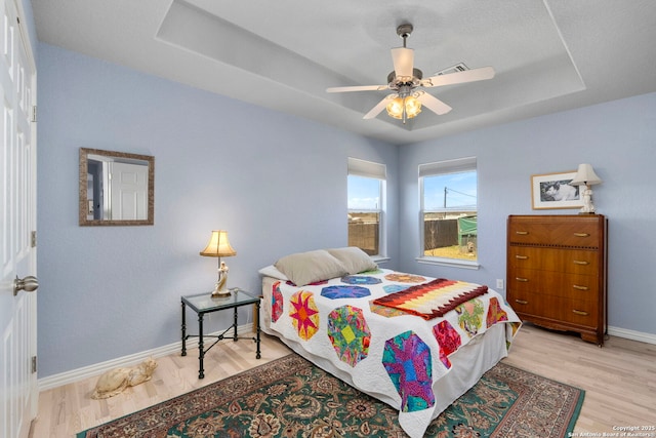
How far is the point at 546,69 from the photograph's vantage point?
10.0ft

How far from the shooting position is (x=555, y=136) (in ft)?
11.5

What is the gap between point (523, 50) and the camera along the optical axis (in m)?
2.79

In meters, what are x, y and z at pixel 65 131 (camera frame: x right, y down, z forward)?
(-1.88, -0.62, 2.26)

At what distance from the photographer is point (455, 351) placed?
2.01 meters

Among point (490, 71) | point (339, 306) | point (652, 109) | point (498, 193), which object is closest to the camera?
point (490, 71)

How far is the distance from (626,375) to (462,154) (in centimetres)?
281

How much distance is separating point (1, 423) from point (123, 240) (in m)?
1.65

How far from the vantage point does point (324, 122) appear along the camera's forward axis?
3.90 m

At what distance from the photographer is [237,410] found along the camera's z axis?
1.96 meters

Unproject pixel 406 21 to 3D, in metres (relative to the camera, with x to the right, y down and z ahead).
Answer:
(0.58, -1.47, 2.34)

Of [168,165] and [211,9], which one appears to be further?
[168,165]

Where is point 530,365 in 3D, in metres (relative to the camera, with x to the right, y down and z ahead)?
(1.64, 1.19, 2.55)

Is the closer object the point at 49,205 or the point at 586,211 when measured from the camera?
the point at 49,205

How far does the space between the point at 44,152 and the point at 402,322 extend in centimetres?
266

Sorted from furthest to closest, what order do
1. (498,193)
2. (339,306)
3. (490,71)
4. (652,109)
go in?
1. (498,193)
2. (652,109)
3. (339,306)
4. (490,71)

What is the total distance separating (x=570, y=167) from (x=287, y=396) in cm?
363

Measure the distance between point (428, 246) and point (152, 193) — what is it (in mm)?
3736

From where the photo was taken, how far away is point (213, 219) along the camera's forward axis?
3.00 metres

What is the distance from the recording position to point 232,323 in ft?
10.4

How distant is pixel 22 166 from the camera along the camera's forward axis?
5.09 feet

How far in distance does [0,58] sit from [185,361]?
2322mm

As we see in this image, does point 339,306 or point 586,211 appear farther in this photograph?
point 586,211
